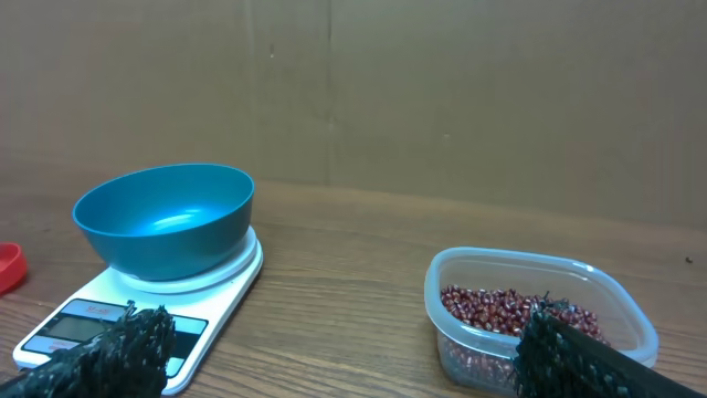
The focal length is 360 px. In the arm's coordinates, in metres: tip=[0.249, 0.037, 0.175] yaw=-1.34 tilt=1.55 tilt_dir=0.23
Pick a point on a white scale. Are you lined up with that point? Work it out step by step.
White scale: pixel (200, 299)
Spot straight below the gripper: below the image
Offset right in the image ≈ -0.139 m
Offset up in the image ≈ 0.193 m
Image right, in the arm's axes = (cos(yaw), sin(yaw)) = (cos(-1.34), sin(-1.34)) = (0.229, -0.973)
Image up, in the arm's axes = (-sin(yaw), cos(yaw)) = (0.973, 0.229)
Move = offset right * image right + offset up * image up = -0.139 * (0.229, -0.973) + 0.193 * (0.973, 0.229) = (0.156, 0.179) m
Target = tip + move = (0.249, 0.037) + (0.156, 0.179) = (0.405, 0.216) m
Length of the move = sqrt(0.156^2 + 0.179^2) = 0.237 m
Lined up (within 0.02 m)? 0.237 >= 0.02, so no
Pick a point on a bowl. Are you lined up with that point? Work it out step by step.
Bowl: pixel (162, 219)
Spot straight below the gripper: below the image
Offset right in the image ≈ -0.221 m
Offset up in the image ≈ 0.300 m
Image right, in the arm's axes = (cos(yaw), sin(yaw)) = (cos(-1.34), sin(-1.34)) = (0.229, -0.973)
Image up, in the arm's axes = (-sin(yaw), cos(yaw)) = (0.973, 0.229)
Move = offset right * image right + offset up * image up = -0.221 * (0.229, -0.973) + 0.300 * (0.973, 0.229) = (0.241, 0.284) m
Target = tip + move = (0.249, 0.037) + (0.241, 0.284) = (0.490, 0.321) m
Length of the move = sqrt(0.241^2 + 0.284^2) = 0.372 m
Lined up (within 0.02 m)? 0.372 >= 0.02, so no
